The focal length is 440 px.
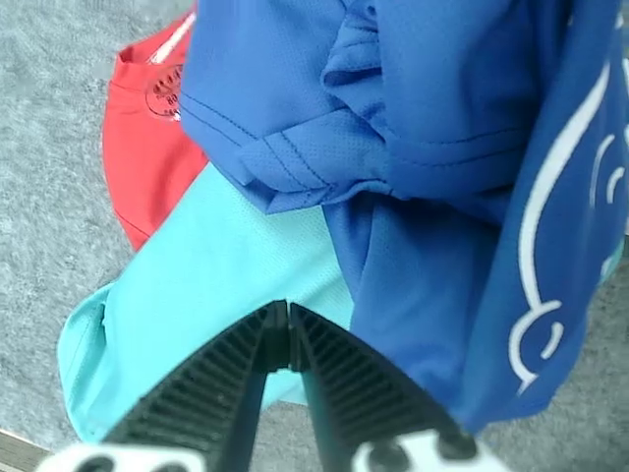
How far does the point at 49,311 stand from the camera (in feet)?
0.893

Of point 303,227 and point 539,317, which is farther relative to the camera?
point 303,227

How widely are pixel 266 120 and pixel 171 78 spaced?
7.5 centimetres

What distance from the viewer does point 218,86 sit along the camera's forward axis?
187 mm

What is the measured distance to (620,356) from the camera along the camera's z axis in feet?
0.761

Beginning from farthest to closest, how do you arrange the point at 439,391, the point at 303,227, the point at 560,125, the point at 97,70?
the point at 97,70, the point at 303,227, the point at 439,391, the point at 560,125

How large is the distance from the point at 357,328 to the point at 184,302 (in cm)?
9.1

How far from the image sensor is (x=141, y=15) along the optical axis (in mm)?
234

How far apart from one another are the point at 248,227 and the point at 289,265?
2.5 cm

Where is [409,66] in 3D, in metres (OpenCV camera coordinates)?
(0.023, -0.042, 0.108)

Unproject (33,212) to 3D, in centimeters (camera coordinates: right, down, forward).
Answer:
(-16.4, -1.4, 26.2)

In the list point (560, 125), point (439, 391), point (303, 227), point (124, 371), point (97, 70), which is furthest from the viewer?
point (97, 70)

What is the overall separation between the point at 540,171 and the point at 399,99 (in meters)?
0.038

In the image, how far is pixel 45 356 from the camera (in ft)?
0.911

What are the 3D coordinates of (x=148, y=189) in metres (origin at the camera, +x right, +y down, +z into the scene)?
(-0.084, -0.025, 0.228)

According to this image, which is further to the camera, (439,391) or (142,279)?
(142,279)

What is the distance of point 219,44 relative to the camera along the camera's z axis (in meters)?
0.185

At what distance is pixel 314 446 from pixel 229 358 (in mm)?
191

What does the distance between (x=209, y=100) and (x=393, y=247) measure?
10.3 cm

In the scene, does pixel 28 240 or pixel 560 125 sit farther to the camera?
pixel 28 240

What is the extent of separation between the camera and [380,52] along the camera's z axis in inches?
4.39

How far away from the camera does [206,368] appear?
9.8 cm

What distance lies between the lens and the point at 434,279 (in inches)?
5.98
